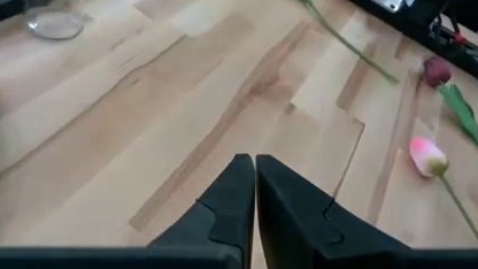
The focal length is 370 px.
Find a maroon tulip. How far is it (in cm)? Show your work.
Pixel: (437, 70)
Edges: (425, 61), (445, 82)
Size in pixels = √((445 - 425)² + (82 - 61)²) = 29 px
Physical size ≈ 4.0 cm
Depth = focal length × physical size / size in pixels = 370 × 4.0 / 29 = 51.0 cm
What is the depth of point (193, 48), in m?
0.427
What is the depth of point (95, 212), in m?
0.271
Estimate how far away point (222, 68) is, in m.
0.420
